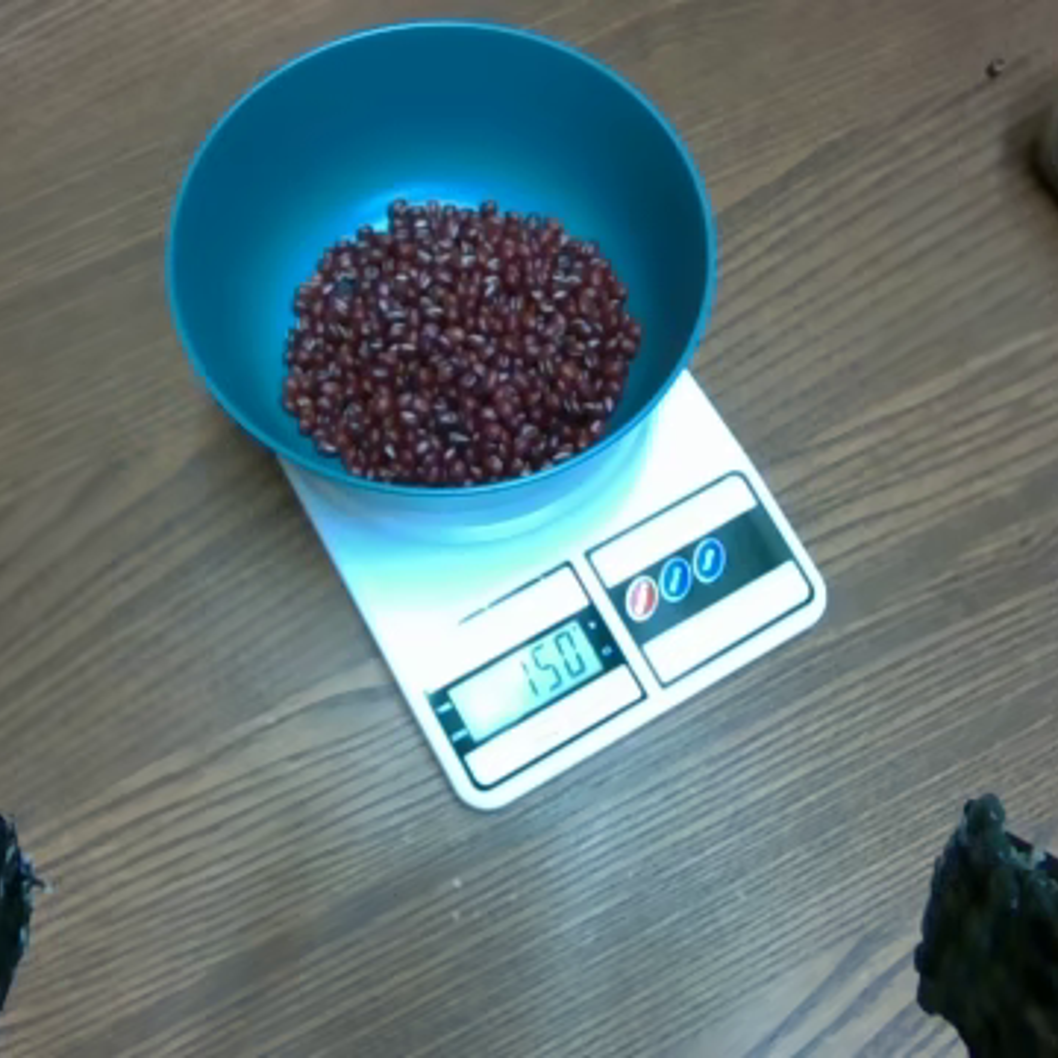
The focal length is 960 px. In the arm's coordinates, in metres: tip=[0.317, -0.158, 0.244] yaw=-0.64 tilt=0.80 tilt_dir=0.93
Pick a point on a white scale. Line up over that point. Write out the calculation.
White scale: pixel (727, 601)
Where the gripper would land: (482, 872)
Offset right in the picture ≈ 0.087 m
Offset up in the picture ≈ 0.094 m
Picture right, in the arm's axes = (cos(yaw), sin(yaw)) = (cos(-0.64), sin(-0.64)) = (0.802, -0.597)
Picture up, in the arm's axes = (-sin(yaw), cos(yaw)) = (0.597, 0.802)
Move = offset right × picture right + offset up × picture up = 0.087 × (0.802, -0.597) + 0.094 × (0.597, 0.802) = (0.126, 0.023) m
Goal = tip + move = (0.317, -0.158) + (0.126, 0.023) = (0.443, -0.135) m
Distance to move = √(0.126² + 0.023²) = 0.128 m
Lined up before the move (within 0.02 m)? 0.128 ≥ 0.02, so no
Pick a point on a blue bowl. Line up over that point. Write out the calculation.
Blue bowl: pixel (427, 119)
Where the gripper would land: (482, 872)
Offset right in the picture ≈ -0.023 m
Offset up in the picture ≈ 0.256 m
Picture right, in the arm's axes = (cos(yaw), sin(yaw)) = (cos(-0.64), sin(-0.64)) = (0.802, -0.597)
Picture up, in the arm's axes = (-sin(yaw), cos(yaw)) = (0.597, 0.802)
Move = offset right × picture right + offset up × picture up = -0.023 × (0.802, -0.597) + 0.256 × (0.597, 0.802) = (0.134, 0.219) m
Goal = tip + move = (0.317, -0.158) + (0.134, 0.219) = (0.451, 0.061) m
Distance to move = √(0.134² + 0.219²) = 0.257 m
Lined up before the move (within 0.02 m)? 0.257 ≥ 0.02, so no
